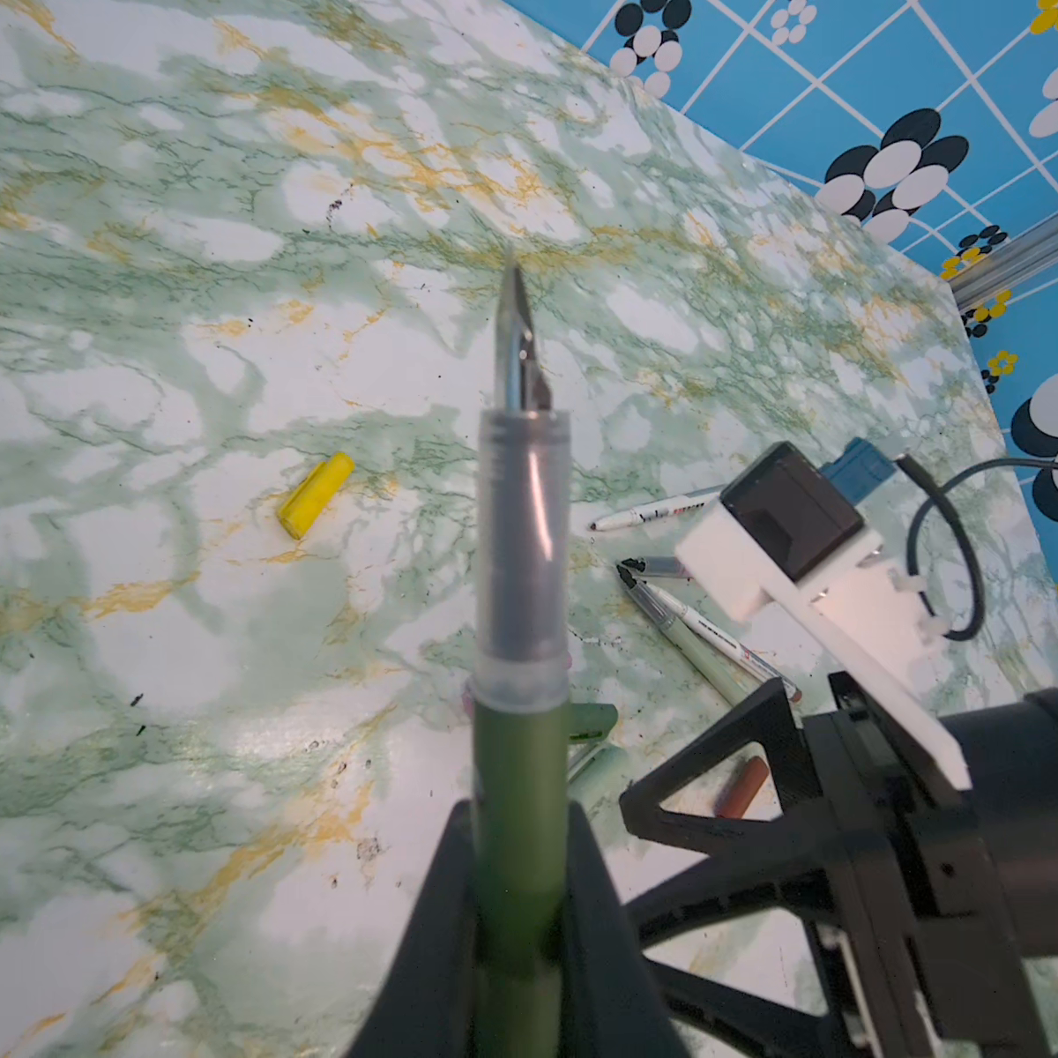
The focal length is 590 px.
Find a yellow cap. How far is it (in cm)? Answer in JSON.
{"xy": [309, 501], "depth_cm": 25.3}
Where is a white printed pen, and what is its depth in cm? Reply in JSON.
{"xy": [632, 516], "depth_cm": 35.2}
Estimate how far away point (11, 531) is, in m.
0.21
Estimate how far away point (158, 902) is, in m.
0.19
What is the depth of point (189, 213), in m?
0.28
